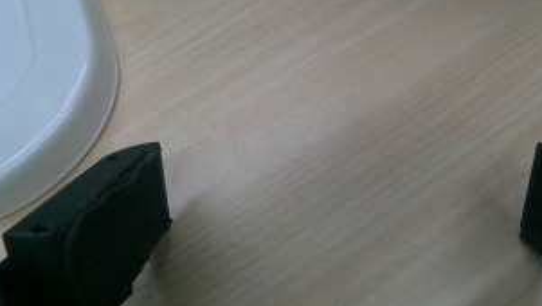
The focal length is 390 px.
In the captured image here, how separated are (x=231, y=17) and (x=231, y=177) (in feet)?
0.192

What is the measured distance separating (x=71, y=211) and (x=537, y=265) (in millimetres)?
102

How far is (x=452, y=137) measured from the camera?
0.351ft

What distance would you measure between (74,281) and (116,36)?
96 millimetres

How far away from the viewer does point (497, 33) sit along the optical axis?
0.120 meters

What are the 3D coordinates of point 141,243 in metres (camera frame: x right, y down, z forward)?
(-0.026, 0.018, 0.082)

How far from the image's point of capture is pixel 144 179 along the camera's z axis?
0.083 metres

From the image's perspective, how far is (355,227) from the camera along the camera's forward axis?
0.100m

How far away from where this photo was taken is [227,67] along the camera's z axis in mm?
125

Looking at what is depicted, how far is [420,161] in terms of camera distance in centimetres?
10.5

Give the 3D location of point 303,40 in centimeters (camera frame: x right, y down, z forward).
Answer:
(1.1, -3.7, 12.7)

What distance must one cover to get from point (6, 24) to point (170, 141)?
0.228ft

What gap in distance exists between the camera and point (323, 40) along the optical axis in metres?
0.126

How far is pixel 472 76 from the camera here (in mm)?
115

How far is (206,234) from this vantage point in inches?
4.08

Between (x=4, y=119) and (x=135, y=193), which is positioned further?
(x=4, y=119)

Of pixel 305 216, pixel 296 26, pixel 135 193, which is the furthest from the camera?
pixel 296 26

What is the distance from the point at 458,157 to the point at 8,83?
0.432ft

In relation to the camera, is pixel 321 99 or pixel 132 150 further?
pixel 321 99

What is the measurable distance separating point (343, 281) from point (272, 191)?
2.9 cm

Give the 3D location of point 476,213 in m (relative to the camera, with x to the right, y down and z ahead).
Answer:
(0.054, 0.016, 0.098)

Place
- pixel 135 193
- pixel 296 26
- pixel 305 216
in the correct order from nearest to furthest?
pixel 135 193 < pixel 305 216 < pixel 296 26

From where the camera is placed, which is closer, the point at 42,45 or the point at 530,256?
the point at 530,256
